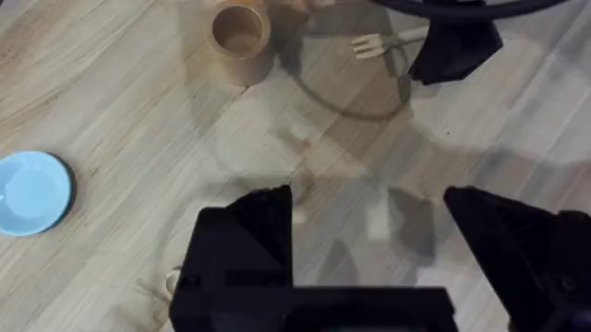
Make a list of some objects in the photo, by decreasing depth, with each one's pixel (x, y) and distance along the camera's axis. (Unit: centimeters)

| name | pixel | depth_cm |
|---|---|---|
| wooden fork | [368, 46] | 35.5 |
| wooden cup | [239, 30] | 32.6 |
| light blue plate | [35, 186] | 31.7 |

